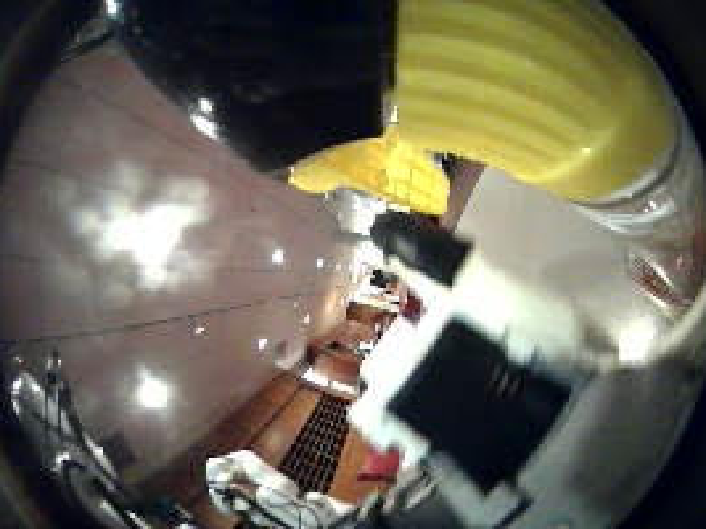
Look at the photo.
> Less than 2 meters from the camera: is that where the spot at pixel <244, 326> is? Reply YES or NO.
NO.
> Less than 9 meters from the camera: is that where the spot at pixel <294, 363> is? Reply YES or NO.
YES.
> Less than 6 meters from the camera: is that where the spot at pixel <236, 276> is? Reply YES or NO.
YES.
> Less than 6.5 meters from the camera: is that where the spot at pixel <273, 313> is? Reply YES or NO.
YES.
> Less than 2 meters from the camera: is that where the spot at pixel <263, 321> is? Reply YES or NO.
NO.
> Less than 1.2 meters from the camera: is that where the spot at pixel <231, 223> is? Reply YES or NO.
NO.
